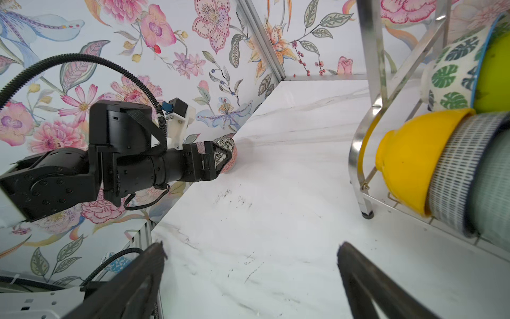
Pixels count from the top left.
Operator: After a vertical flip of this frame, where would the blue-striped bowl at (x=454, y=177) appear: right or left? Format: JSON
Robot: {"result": "right"}
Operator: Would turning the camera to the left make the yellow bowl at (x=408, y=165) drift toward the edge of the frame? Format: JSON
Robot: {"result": "yes"}
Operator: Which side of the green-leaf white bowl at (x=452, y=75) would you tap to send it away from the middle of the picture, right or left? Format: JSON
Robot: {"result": "left"}
